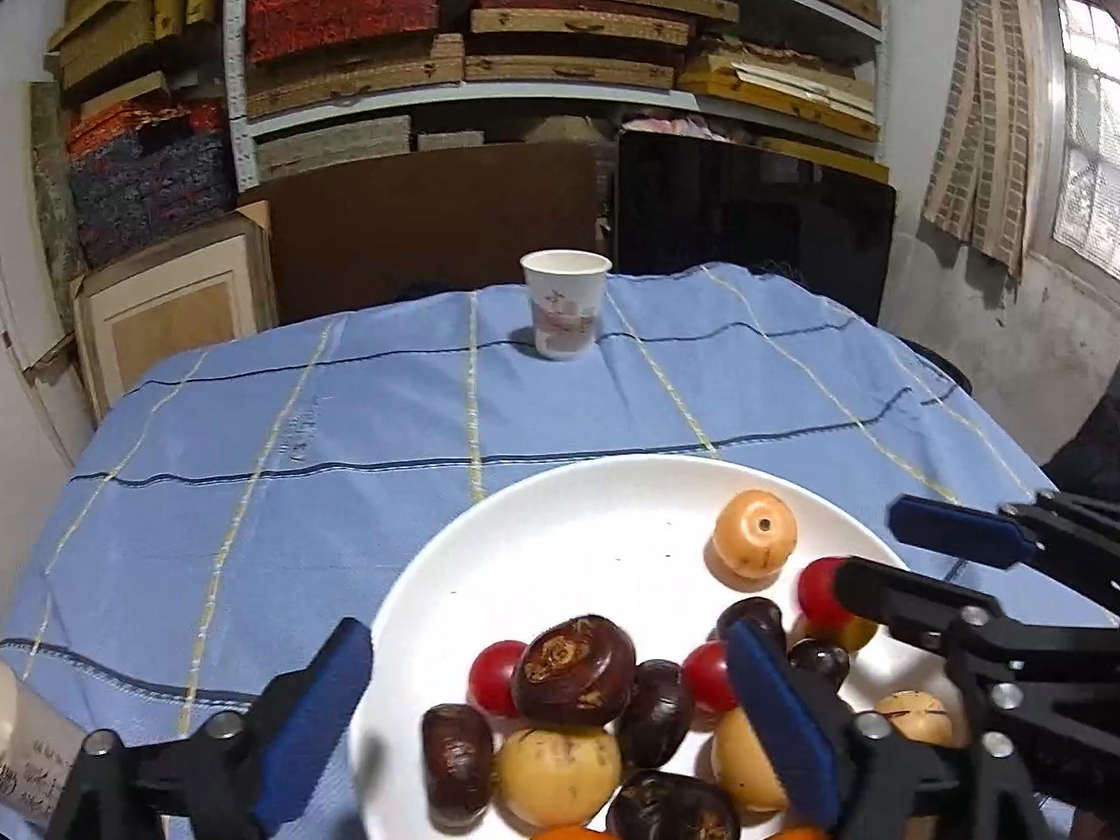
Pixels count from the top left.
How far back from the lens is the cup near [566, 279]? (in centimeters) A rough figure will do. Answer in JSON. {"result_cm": 36}
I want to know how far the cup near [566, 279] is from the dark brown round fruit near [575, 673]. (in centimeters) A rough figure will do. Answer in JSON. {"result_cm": 31}
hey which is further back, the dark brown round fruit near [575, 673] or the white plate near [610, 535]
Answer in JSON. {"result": "white plate"}
